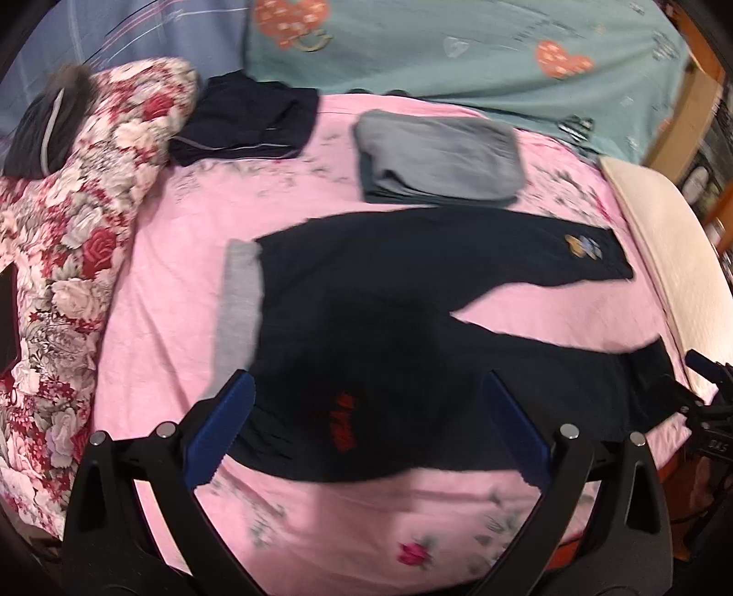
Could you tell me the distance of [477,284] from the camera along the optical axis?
32.7cm

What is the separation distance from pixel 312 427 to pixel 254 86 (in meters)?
0.57

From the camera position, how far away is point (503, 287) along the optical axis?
0.34 metres

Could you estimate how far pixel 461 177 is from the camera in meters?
0.38

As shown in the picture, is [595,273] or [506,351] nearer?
[506,351]

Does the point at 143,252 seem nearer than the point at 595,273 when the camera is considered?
Yes

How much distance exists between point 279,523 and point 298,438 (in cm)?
9.2

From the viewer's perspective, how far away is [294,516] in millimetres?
184

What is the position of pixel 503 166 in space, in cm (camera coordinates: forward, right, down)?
(36.6, 21.2, -19.1)

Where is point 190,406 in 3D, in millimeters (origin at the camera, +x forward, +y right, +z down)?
(228, -179, 118)

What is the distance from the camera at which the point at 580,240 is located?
0.40 m

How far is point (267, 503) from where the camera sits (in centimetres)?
18.9

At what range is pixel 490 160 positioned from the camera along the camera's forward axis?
37.1cm

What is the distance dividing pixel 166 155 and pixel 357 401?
20.17 inches

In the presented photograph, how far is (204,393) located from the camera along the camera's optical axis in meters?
0.23

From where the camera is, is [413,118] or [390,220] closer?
[390,220]

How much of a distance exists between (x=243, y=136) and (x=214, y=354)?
0.35 meters
